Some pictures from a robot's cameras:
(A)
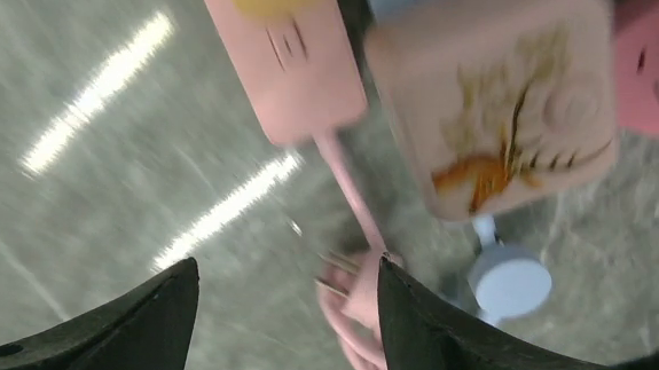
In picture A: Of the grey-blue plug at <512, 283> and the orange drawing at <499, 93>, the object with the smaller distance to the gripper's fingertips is the orange drawing.
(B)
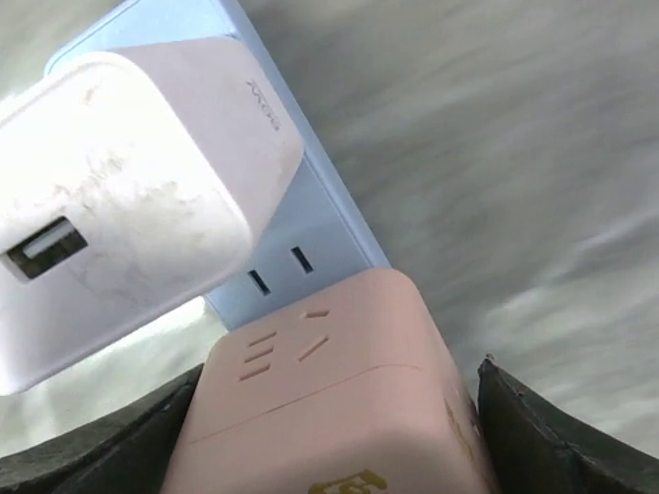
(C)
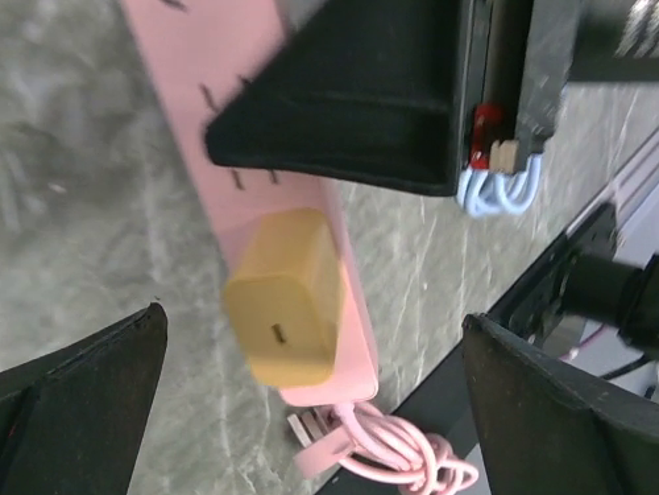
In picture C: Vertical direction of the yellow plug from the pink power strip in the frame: down
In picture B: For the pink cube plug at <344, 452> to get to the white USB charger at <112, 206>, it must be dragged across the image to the left.
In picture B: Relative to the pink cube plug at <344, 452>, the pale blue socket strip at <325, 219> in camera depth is farther.
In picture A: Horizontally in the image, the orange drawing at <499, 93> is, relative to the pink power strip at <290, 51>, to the right.
